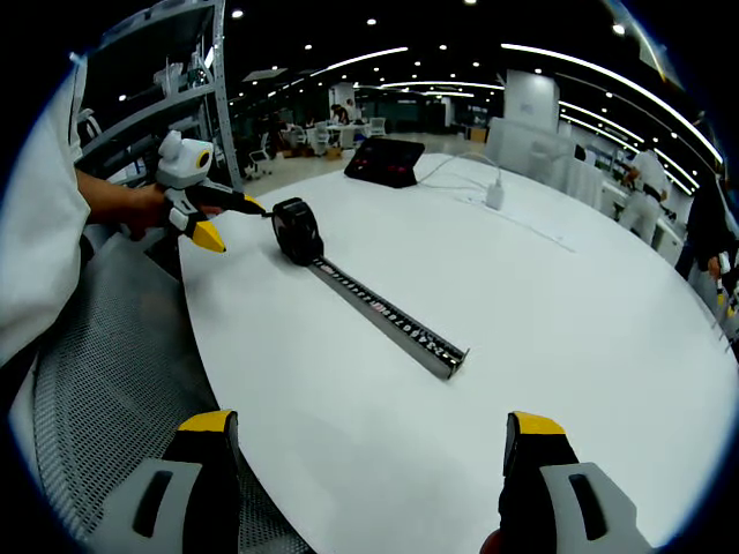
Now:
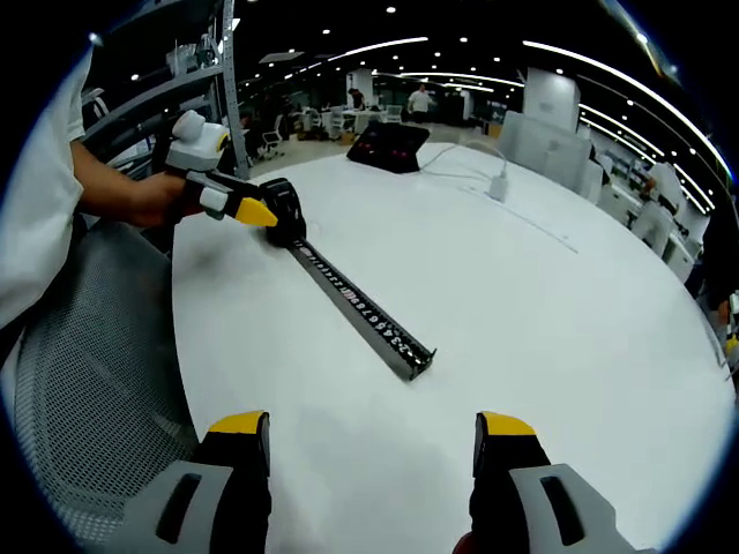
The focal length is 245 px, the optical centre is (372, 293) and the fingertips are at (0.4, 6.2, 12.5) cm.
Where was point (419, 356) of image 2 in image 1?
[454, 357]
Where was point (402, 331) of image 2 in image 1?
[435, 337]
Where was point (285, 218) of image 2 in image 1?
[303, 237]
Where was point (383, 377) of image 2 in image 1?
[420, 379]
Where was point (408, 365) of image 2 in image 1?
[446, 366]
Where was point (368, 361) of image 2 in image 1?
[404, 366]
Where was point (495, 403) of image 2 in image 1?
[524, 404]
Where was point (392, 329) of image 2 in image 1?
[425, 335]
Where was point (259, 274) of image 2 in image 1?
[284, 292]
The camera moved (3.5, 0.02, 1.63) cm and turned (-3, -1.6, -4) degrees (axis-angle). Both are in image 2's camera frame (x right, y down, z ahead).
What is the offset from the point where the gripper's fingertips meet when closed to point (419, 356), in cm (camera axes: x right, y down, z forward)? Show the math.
Match in image 1: (454, 357)
Lens distortion: too large to triangulate
Depth by eye ≈ 18.3 cm
Right of the camera ≈ 3.6 cm
Down from the camera ≈ 4.9 cm
From the fingertips = (right, down, depth) − fingertips = (3.6, 4.9, 18.3) − (0.4, 6.2, 12.5) = (3.2, -1.3, 5.8) cm
Is that point where the fingertips would close? no
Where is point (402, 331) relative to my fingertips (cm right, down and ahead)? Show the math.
Match in image 1: (435, 337)
Lens distortion: small
With the camera's turn undone = (435, 337) rotated by (3, 1.6, 4) degrees = (439, 329)
Parallax in x = 439 − 402 = 37 px
Pixels from centre = 439 − 372 = 67 px
Depth = (focal length × move right − pixels from centre × move ahead) ÷ parallax = (245 × 3.5 − 67 × 1.63) ÷ 37 = (857.5 − 109.21) ÷ 37 = 748.29 ÷ 37 = 20.2 cm
Right of the camera = (x − centre x) × depth ÷ focal length = (402 − 372) × 20.2 ÷ 245 = 2.5 cm
Down from the camera = (y − centre y) × depth ÷ focal length = (331 − 293) × 20.2 ÷ 245 = 3.1 cm
From the fingertips = (right, down, depth) − fingertips = (2.5, 3.1, 20.2) − (0.4, 6.2, 12.5) = (2.1, -3.1, 7.7) cm
Is that point where the fingertips would close? no
